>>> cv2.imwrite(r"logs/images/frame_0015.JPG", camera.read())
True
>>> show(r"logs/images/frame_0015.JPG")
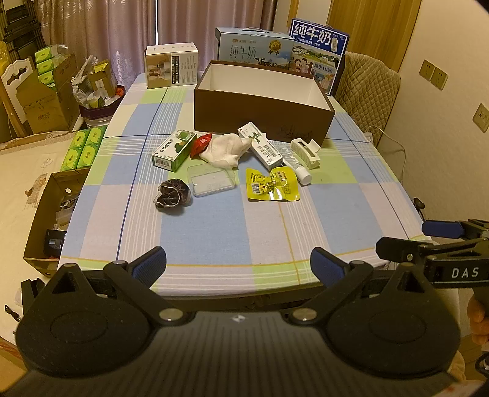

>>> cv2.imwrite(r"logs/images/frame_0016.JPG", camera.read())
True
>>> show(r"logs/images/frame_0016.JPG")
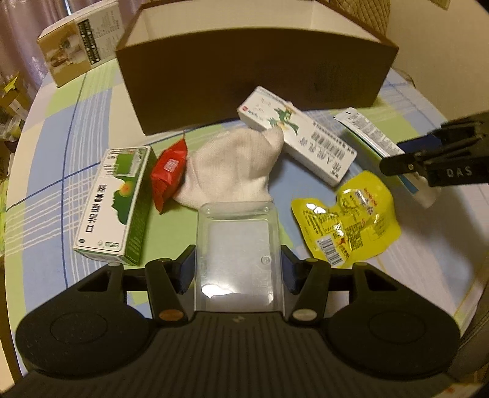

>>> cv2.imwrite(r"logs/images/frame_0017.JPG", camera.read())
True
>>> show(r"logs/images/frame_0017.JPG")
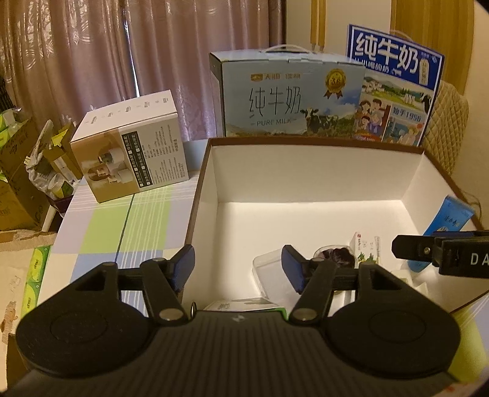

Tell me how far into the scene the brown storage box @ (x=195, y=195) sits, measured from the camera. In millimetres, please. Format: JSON {"result_mm": 212}
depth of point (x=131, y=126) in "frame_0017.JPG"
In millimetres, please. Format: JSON {"result_mm": 299}
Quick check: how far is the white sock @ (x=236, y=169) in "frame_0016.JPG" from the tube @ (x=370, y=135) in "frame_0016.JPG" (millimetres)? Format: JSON {"result_mm": 142}
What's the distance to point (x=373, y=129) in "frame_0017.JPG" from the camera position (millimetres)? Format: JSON {"result_mm": 449}
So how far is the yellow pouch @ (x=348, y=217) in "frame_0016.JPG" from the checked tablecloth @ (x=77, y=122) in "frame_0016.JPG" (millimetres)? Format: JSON {"result_mm": 384}
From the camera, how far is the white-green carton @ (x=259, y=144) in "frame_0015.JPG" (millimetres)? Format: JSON {"result_mm": 494}
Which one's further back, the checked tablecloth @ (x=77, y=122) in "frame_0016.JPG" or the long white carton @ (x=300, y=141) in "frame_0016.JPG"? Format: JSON {"result": "checked tablecloth"}
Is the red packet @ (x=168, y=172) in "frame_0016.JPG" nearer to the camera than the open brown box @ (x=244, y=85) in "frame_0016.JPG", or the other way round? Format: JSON {"result": "red packet"}
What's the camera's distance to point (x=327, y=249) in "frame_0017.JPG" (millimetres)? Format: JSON {"result_mm": 257}
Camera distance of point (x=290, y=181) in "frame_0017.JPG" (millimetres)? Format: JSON {"result_mm": 324}
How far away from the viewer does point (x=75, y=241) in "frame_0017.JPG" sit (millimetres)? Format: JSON {"result_mm": 299}
